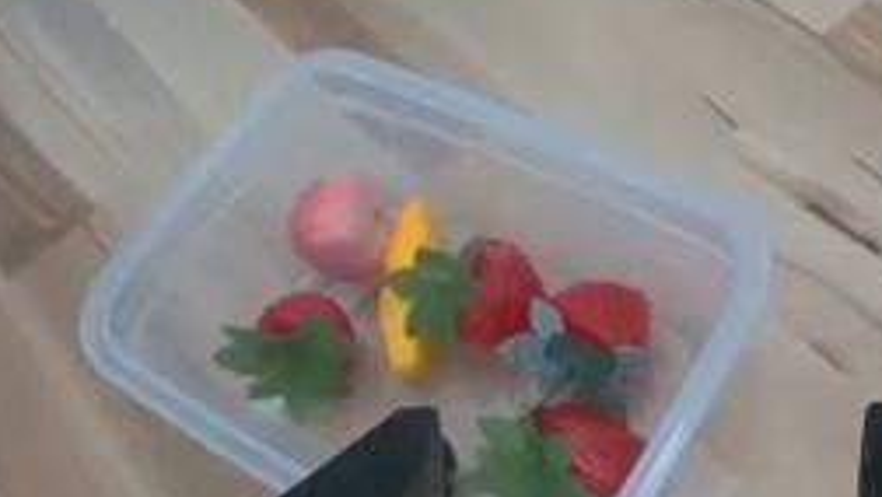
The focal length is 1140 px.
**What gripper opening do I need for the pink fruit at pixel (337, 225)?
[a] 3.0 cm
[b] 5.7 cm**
[a]

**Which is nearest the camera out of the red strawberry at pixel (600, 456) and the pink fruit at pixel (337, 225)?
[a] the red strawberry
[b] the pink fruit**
[a]

